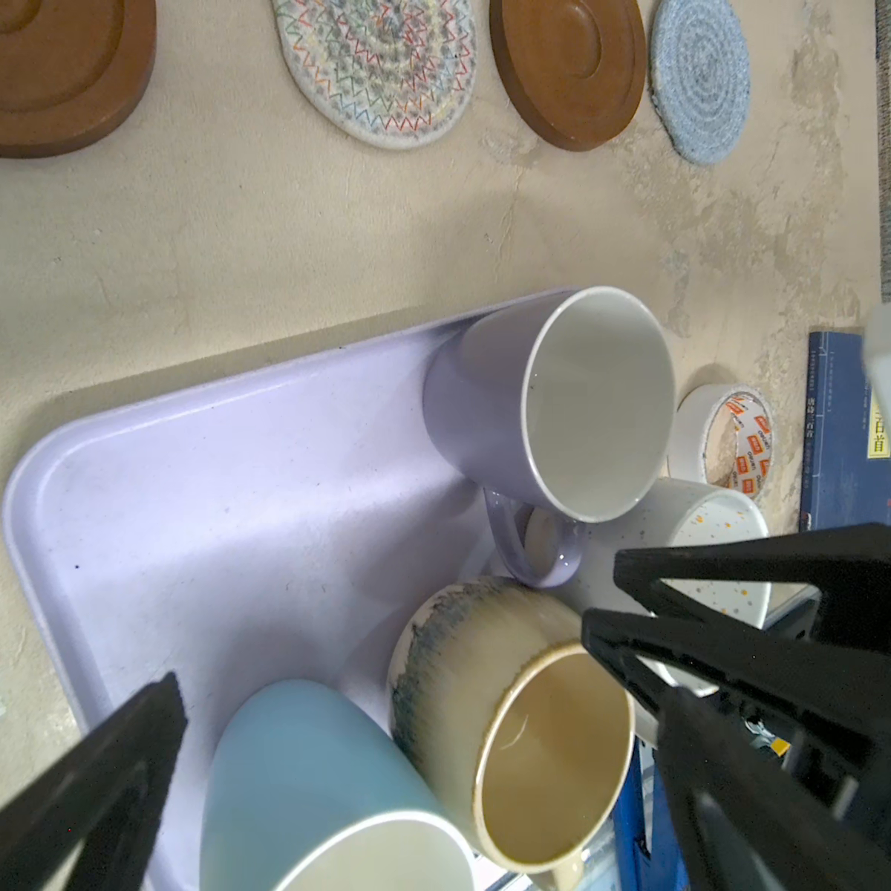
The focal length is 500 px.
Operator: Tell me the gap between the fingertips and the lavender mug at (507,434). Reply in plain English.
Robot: About 4.4 inches.
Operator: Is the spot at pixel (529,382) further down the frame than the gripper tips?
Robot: No.
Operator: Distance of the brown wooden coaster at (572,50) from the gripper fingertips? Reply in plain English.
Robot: 13.0 inches from the fingertips.
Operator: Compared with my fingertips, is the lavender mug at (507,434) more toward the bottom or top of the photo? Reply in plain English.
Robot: The lavender mug at (507,434) is closer to the top edge than the fingertips.
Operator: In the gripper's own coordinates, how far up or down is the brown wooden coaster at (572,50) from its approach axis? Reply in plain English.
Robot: The gripper should go 5.6 inches up.
